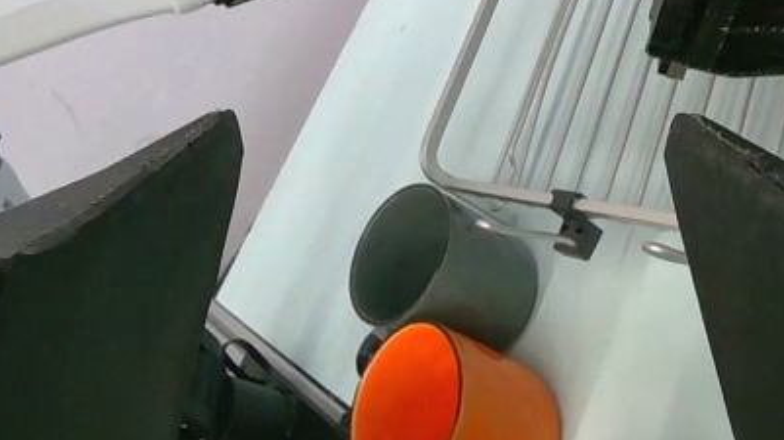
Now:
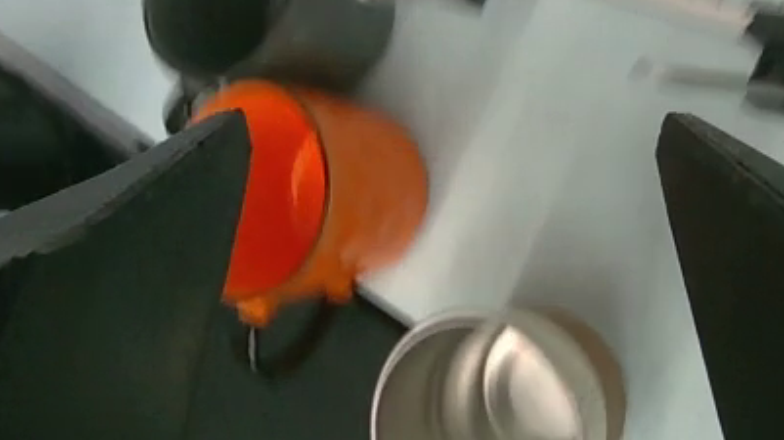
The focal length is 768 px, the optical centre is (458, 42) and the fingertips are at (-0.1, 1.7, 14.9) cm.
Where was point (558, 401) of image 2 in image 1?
out of view
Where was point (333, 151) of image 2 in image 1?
[470, 370]
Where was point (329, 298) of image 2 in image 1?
out of view
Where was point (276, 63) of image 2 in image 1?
[436, 309]
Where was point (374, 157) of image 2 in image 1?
[509, 386]
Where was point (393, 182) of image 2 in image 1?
[526, 413]
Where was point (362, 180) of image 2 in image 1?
[494, 400]
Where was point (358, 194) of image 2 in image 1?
[490, 411]
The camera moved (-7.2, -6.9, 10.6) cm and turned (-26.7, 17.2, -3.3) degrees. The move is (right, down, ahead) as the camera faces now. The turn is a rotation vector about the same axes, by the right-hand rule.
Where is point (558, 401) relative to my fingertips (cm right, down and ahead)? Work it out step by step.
In image 1: out of view, so can't triangulate
Depth ≈ 31.9 cm
Right of the camera ≈ 4.2 cm
Down from the camera ≈ 15.1 cm
From the fingertips = (right, down, depth) - fingertips = (4.2, 15.1, 31.9) - (-0.1, 1.7, 14.9) = (4.3, 13.4, 17.0) cm
Would closing now pinch that exact spot? no
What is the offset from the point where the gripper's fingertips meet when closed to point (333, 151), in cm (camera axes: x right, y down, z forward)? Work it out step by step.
In image 1: (470, 370)
Lens distortion: small
Without the rotation = (470, 370) rotated by (26.7, -17.2, 3.3) degrees = (230, -9)
Disparity in y = -9 - 151 = -160 px
Pixels from centre = -9 - 42 = -51 px
Depth = (focal length × move down - pixels from centre × move ahead) / disparity = (768 × (-6.9) - (-51) × 10.6) / (-160) = (-5299.2 - (-540.6)) / (-160) = -4758.6 / (-160) = 29.7 cm
Right of the camera = (x - centre x) × depth / focal length = (333 - 458) × 29.7 / 768 = -4.8 cm
Down from the camera = (y - centre y) × depth / focal length = (151 - 42) × 29.7 / 768 = 4.2 cm
From the fingertips = (right, down, depth) - fingertips = (-4.8, 4.2, 29.7) - (-0.1, 1.7, 14.9) = (-4.7, 2.5, 14.8) cm
Would closing now pinch that exact spot? no
